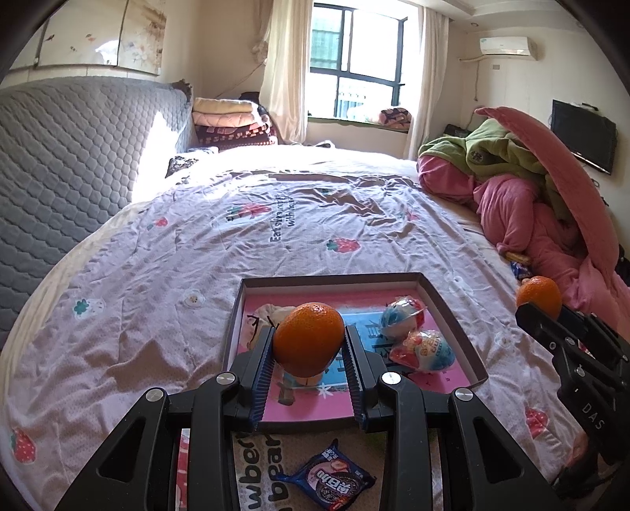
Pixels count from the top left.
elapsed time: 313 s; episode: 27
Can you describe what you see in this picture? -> A gripper holds an orange over a dark-rimmed tray with wrapped items in it on a bed with a strawberry-patterned sheet, with a bunched pink and green blanket to the right and a bright window behind.
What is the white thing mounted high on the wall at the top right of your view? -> It is an air conditioner.
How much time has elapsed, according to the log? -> 313 s
Looking at this photo, what's the depth of point (428, 124) in cm? -> 229.9cm.
From where this photo was taken, how far away is point (204, 350) in cm? -> 28.4cm.
Is the orange seen at (308, 339) set back farther from the camera than point (422, 195)? -> No.
I'd like the distance from the camera to point (163, 85). In cm, please. -> 101.3cm.
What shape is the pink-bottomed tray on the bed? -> It is rectangular with rounded corners.
